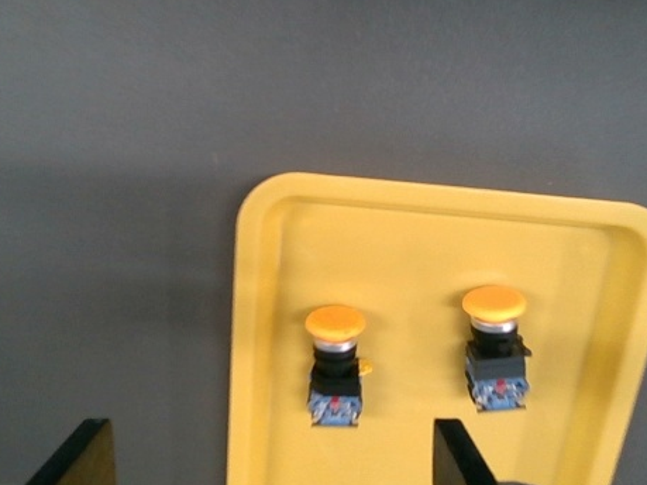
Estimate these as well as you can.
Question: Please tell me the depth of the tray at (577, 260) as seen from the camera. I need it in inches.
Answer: ~14.4 in

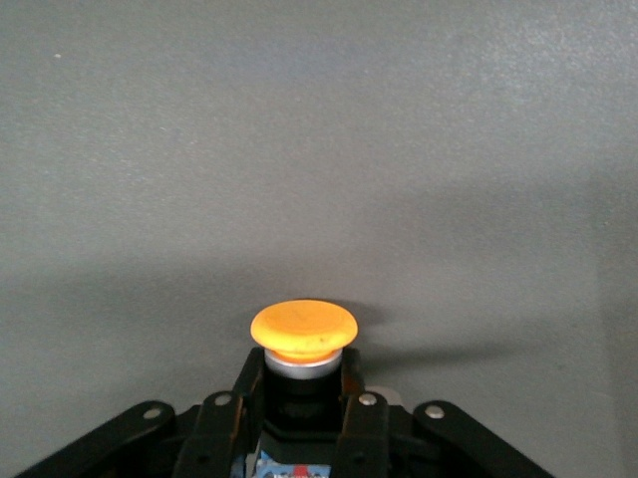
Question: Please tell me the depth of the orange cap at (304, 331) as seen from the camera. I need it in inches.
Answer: ~5.5 in

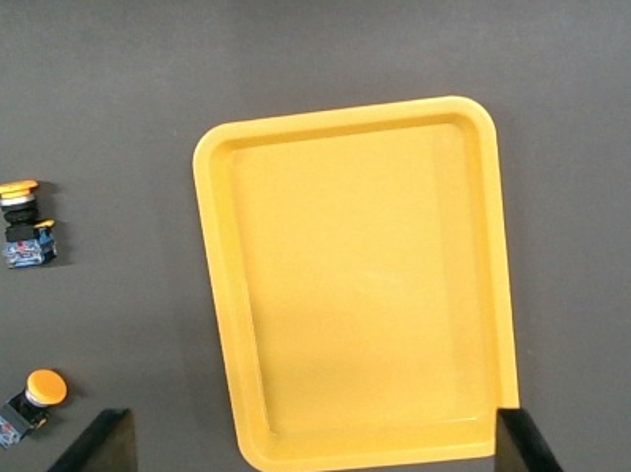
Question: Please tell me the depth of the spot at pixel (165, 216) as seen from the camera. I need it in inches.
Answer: ~23.1 in

